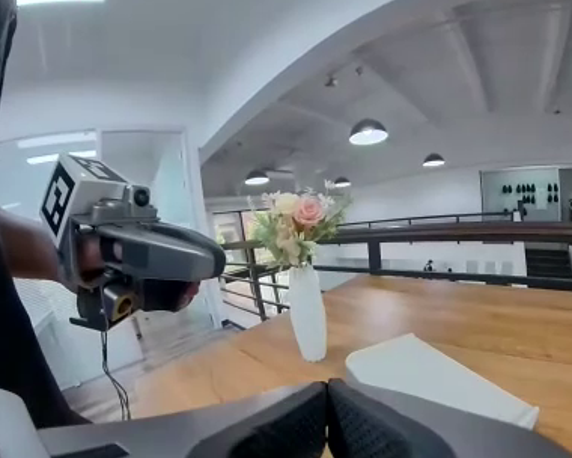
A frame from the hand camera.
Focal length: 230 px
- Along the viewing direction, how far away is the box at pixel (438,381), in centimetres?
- 21.7 centimetres
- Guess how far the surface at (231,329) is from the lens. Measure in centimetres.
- 254.6 centimetres
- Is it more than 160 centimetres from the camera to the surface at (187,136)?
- Yep
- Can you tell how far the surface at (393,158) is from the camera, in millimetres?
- 5153 millimetres
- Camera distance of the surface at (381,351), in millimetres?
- 319 millimetres
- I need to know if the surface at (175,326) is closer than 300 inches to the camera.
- Yep
